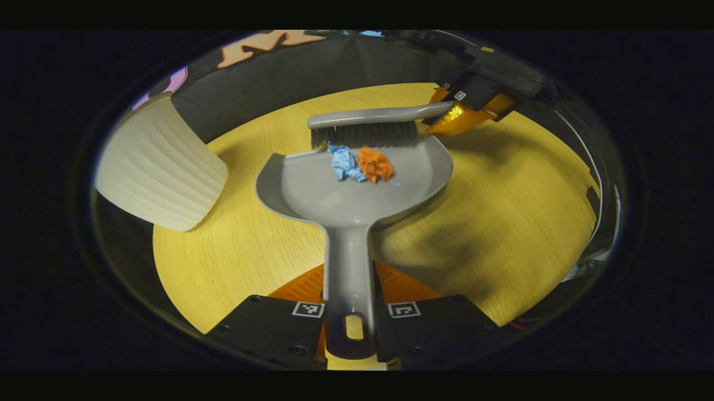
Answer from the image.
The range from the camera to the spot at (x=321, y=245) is 16.5 centimetres.
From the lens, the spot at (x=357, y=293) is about 10.0 centimetres away.
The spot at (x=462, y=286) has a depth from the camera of 12.3 centimetres.
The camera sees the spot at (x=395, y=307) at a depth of 6.7 centimetres.
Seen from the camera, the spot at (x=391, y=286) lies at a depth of 9.5 centimetres.
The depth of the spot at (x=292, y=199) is 19.9 centimetres.
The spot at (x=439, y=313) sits 5.8 centimetres from the camera.
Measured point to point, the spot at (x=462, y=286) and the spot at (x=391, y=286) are 8.6 centimetres apart.
